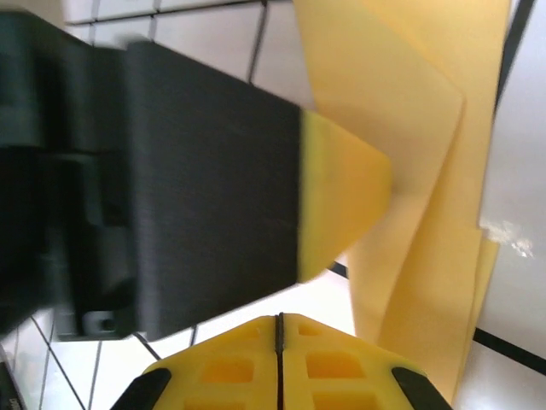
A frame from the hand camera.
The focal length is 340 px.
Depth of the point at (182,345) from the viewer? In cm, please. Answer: It's roughly 18.6 cm from the lens.
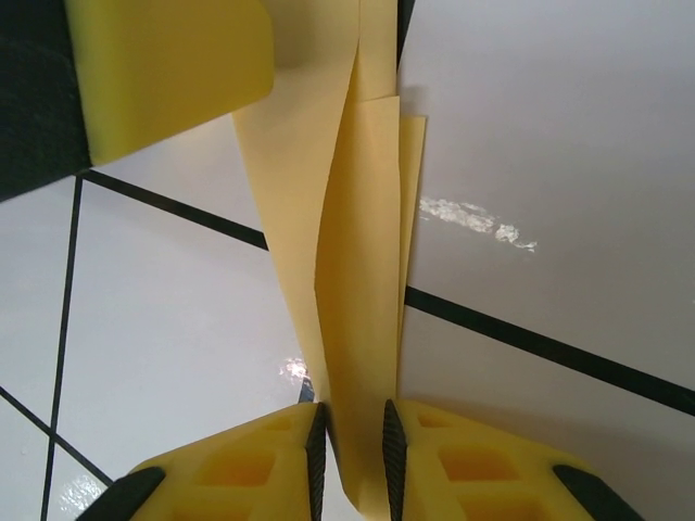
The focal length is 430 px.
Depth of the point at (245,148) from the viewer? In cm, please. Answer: It's roughly 10.1 cm from the lens.
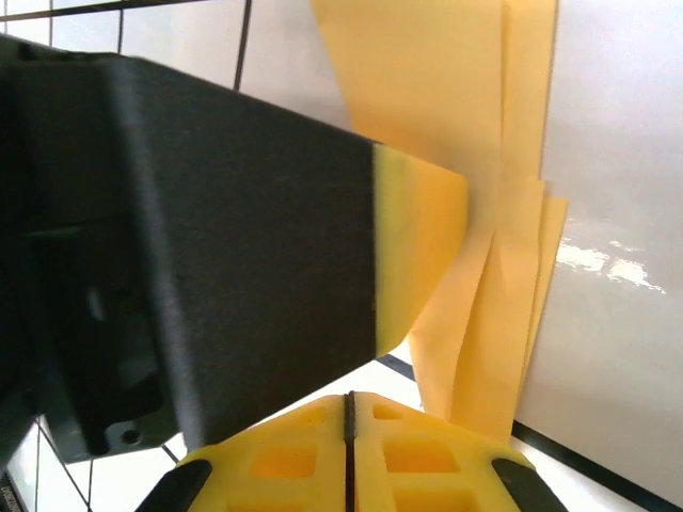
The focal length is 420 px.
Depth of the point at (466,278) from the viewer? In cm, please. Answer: It's roughly 10.1 cm from the lens.
